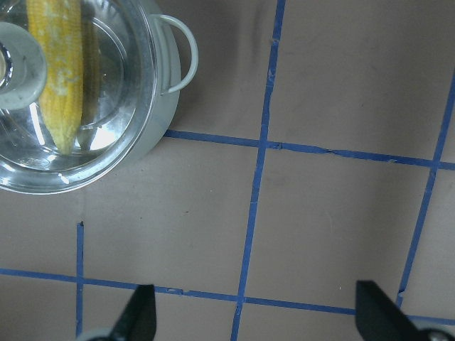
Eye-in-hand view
Prompt: Do we move right or left to line up with the corn at <54, 19>?
A: right
B: left
Response: B

Prompt: Looking at the gripper, is the lid at <76, 57> off to its left or its right?
A: right
B: left
Response: B

Prompt: how far forward must the claw go to be level with the corn at <54, 19>
A: 12.7 centimeters
B: 19.1 centimeters
Response: B

Prompt: In gripper-forward terms, how far away is the lid at <76, 57> from the tips?
A: 20.7 centimeters
B: 12.2 centimeters
Response: A

Prompt: How far do you have to raise or lower the gripper, in its own frame, to point straight at the corn at <54, 19>?
A: 18.9 centimeters down
B: 18.9 centimeters up
Response: B

